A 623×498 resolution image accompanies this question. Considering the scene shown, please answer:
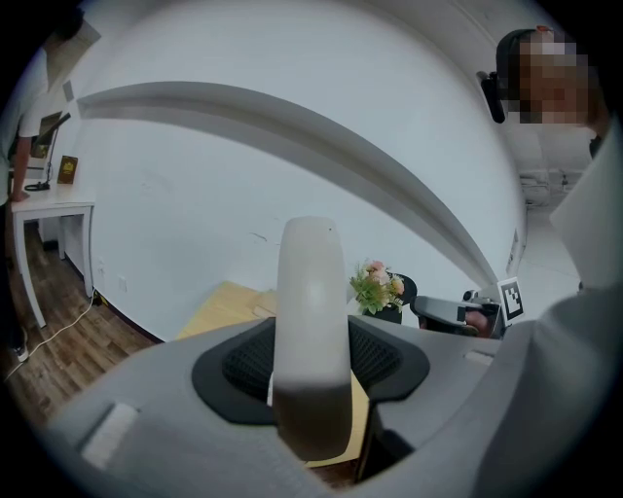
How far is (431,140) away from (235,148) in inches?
37.25

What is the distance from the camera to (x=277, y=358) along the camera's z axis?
7.7cm

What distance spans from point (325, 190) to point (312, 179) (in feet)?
0.246

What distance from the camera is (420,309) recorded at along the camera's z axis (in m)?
0.172

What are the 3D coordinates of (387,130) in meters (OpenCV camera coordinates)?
(0.316, -0.481, 0.469)

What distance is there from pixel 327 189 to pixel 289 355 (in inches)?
26.14

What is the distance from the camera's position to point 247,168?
575mm

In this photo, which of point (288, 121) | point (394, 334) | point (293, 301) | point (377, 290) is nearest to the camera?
point (394, 334)

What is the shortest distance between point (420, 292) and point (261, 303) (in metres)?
1.001

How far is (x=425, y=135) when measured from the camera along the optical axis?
1.634 ft

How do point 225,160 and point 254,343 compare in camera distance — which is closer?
point 254,343

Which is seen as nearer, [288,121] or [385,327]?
[385,327]

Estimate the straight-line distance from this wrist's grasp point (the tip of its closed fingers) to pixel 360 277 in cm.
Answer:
38.7

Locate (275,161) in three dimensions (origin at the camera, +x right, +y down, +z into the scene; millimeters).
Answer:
(-155, -379, 587)

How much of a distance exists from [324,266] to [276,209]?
58.0 centimetres

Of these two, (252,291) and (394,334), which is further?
(252,291)

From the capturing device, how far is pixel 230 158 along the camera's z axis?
553mm

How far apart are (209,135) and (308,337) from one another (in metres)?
0.871

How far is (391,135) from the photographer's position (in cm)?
47.4

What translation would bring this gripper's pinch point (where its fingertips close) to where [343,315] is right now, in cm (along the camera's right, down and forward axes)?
(1.3, -0.9, -2.1)

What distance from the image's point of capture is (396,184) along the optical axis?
0.677 m

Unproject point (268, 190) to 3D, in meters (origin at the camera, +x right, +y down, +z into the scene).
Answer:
(-0.188, -0.252, 0.606)

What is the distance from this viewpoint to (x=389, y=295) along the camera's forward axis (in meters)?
0.427

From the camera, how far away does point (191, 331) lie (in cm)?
31.5

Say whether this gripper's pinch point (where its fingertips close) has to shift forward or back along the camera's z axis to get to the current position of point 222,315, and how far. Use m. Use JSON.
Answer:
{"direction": "forward", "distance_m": 0.327}

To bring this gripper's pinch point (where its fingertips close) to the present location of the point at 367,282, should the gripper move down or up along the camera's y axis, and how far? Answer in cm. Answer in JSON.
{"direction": "down", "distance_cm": 5.8}

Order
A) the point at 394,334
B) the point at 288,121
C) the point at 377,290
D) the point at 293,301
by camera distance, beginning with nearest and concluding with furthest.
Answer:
the point at 394,334 < the point at 293,301 < the point at 377,290 < the point at 288,121
